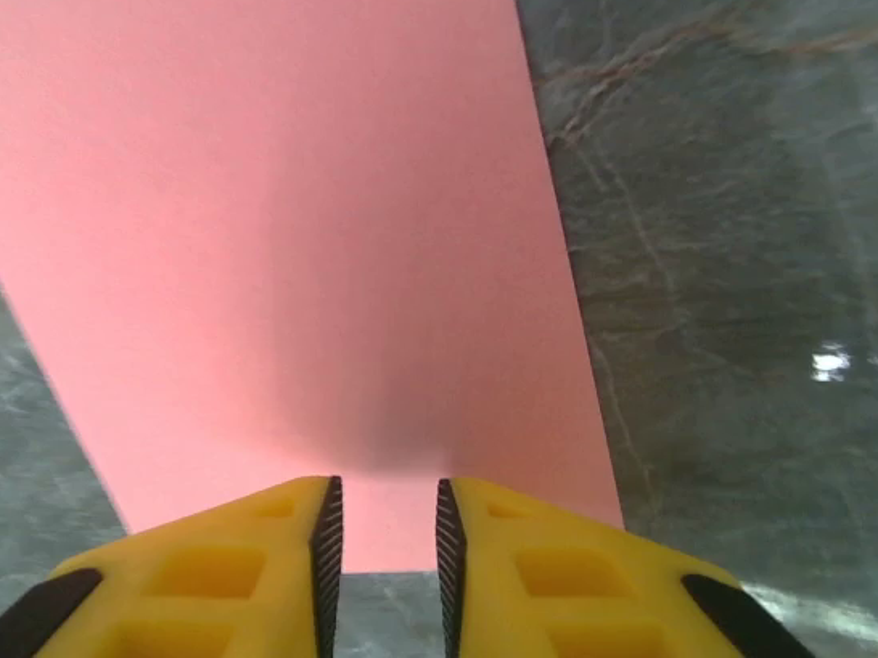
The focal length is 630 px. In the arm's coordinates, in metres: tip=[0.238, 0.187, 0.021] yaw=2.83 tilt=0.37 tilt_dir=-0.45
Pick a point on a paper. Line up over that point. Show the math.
Paper: at (229, 119)
Spot straight below the gripper: (409, 472)
Error right in the image ≈ -0.027 m
Error up in the image ≈ 0.053 m
Image right, in the arm's axes = (cos(yaw), sin(yaw)) = (cos(2.83), sin(2.83)) = (-0.952, 0.307)
Image up, in the arm's axes = (-sin(yaw), cos(yaw)) = (-0.307, -0.952)
Move = error right × image right + error up × image up = -0.027 × (-0.952, 0.307) + 0.053 × (-0.307, -0.952) = (0.009, -0.059) m
New position = tip + move = (0.238, 0.187) + (0.009, -0.059) = (0.247, 0.128) m
Length of the move = √(0.009² + (-0.059)²) = 0.060 m
Lined up already (within 0.02 m)? 0.060 ≥ 0.02, so no
